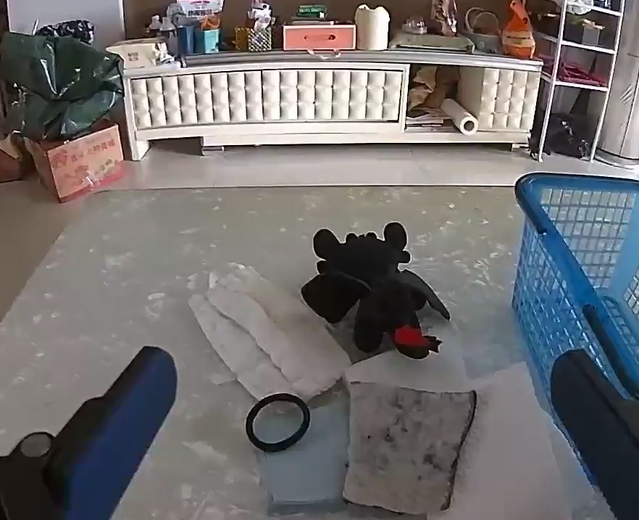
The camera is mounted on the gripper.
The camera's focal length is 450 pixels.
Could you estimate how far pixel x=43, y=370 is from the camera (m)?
0.339 m
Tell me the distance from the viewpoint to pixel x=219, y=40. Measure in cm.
147.3 cm
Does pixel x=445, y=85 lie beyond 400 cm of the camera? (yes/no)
no
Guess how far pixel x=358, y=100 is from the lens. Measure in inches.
62.4 in
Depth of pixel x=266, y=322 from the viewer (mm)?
392 mm
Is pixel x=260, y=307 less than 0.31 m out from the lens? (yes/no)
no
